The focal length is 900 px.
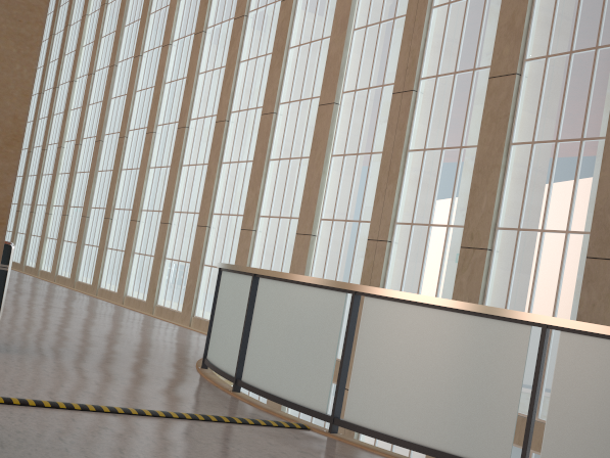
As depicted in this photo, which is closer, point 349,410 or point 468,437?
point 468,437

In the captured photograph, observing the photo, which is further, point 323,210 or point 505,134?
point 323,210

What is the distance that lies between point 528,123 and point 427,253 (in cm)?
360

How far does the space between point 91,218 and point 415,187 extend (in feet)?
76.7

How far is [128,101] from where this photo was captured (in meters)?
38.3

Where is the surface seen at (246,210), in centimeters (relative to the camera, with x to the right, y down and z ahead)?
(-174, -56, 2689)

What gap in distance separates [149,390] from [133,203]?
81.1 ft

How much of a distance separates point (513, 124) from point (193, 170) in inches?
612

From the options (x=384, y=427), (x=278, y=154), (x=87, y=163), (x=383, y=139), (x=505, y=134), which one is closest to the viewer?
(x=384, y=427)

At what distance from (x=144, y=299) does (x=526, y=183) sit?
1905 centimetres

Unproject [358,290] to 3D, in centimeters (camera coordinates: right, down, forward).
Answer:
(61, 71, 1045)

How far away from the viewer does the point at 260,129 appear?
27.1 metres

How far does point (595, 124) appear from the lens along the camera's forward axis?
636 inches

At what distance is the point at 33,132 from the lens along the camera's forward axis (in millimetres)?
52302

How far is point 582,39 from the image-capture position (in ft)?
55.1

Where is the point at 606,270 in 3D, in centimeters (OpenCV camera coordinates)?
(500, 69, 1516)

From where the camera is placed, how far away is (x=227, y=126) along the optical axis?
29359 mm

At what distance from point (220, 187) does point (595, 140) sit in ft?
50.0

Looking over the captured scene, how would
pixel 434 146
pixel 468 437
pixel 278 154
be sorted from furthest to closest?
pixel 278 154 > pixel 434 146 > pixel 468 437

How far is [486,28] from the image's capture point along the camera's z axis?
19175 millimetres

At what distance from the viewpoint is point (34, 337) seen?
14952 millimetres

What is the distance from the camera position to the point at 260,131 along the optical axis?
27.1m

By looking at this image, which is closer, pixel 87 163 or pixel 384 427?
pixel 384 427
